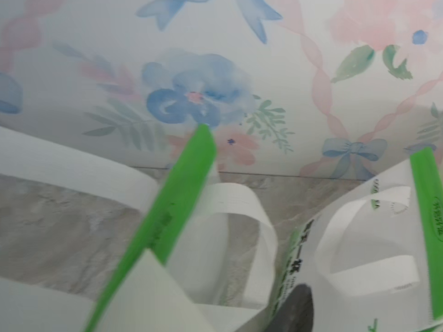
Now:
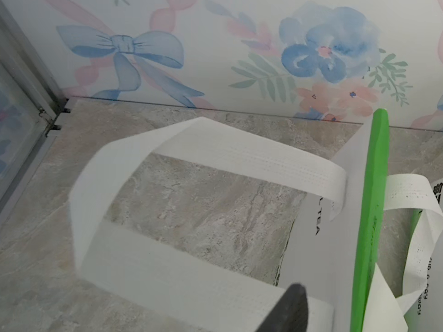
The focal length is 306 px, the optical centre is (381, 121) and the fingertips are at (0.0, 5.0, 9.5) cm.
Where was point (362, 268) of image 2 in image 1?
[130, 253]
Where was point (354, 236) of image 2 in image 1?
[137, 230]
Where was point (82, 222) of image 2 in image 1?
out of view
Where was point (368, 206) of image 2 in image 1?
[160, 204]
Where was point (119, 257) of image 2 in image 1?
out of view
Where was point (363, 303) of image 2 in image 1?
[117, 280]
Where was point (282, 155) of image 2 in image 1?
[70, 160]
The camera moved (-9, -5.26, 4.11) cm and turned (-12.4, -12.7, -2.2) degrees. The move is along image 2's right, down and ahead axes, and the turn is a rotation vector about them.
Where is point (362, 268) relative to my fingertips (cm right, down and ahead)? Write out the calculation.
Same point in image 1: (130, 253)
Lens distortion: small
Corrected for the turn = (130, 253) rotated by (12.4, 12.7, 2.2) degrees = (235, 162)
Shift in x = 235 − 362 = -127 px
Pixels from centre = 235 − 381 = -146 px
Depth = (focal length × move right − pixels from centre × move ahead) / shift = (306 × (-9) − (-146) × 4.11) / (-127) = (-2754 − (-600.06)) / (-127) = -2153.94 / (-127) = 17.0 cm
Right of the camera ≈ -1.0 cm
Down from the camera ≈ 7.6 cm
Offset = (right, down, depth) − fingertips = (-1.0, 7.6, 17.0) − (0.0, 5.0, 9.5) = (-1.0, 2.6, 7.5) cm
Would closing now pinch that exact spot? no
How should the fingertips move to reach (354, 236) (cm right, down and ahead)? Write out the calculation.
Same point in image 1: (137, 230)
Lens distortion: small
Corrected for the turn = (137, 230) rotated by (12.4, 12.7, 2.2) degrees = (238, 144)
Shift in x = 238 − 354 = -116 px
Pixels from centre = 238 − 381 = -143 px
Depth = (focal length × move right − pixels from centre × move ahead) / shift = (306 × (-9) − (-143) × 4.11) / (-116) = (-2754 − (-587.73)) / (-116) = -2166.27 / (-116) = 18.7 cm
Right of the camera ≈ -1.6 cm
Down from the camera ≈ 6.5 cm
Offset = (right, down, depth) − fingertips = (-1.6, 6.5, 18.7) − (0.0, 5.0, 9.5) = (-1.6, 1.5, 9.2) cm
Would closing now pinch that exact spot? no
